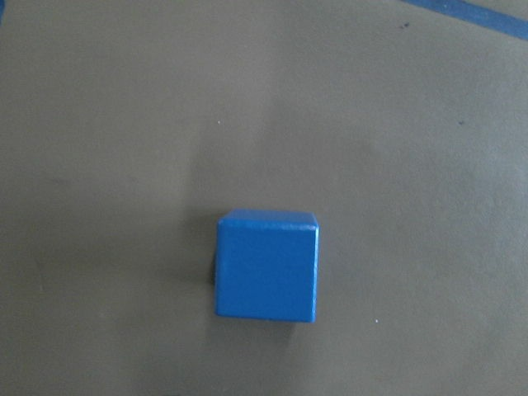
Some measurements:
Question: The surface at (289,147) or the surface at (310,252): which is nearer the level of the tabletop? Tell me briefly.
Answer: It's the surface at (289,147).

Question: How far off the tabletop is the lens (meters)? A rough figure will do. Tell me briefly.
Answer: It's 0.24 meters up.

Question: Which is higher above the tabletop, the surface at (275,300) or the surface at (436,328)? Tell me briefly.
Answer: It's the surface at (275,300).

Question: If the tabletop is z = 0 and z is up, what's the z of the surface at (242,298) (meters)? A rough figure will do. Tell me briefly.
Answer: Its height is 0.05 meters.

